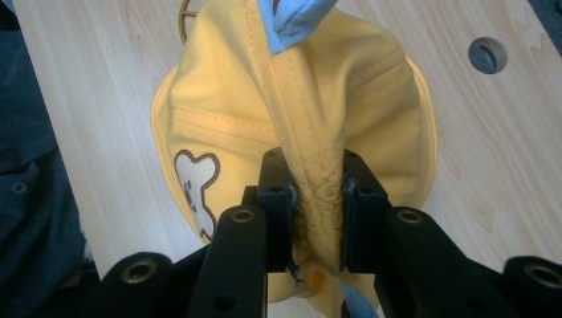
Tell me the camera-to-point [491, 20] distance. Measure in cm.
Looking through the camera, point [491, 20] is about 36.3 cm away.

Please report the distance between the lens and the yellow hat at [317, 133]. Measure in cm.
The range from the camera to the yellow hat at [317, 133] is 8.6 cm.

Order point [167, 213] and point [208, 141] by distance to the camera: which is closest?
Weighing point [167, 213] against point [208, 141] for camera distance, the nearer is point [208, 141].

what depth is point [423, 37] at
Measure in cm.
The distance from the camera to point [423, 37] is 35.8 cm.

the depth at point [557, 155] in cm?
Point [557, 155] sits 34.1 cm from the camera.

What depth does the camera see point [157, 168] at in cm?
In this image, the depth of point [157, 168] is roughly 32.3 cm.

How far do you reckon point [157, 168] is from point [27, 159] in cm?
The direct distance between point [157, 168] and point [27, 159] works out to 17.1 cm.

